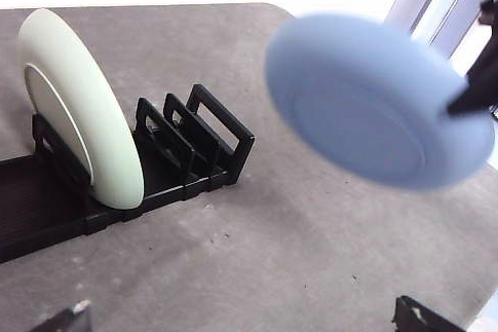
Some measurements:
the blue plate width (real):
0.202m.
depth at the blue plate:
0.364m.
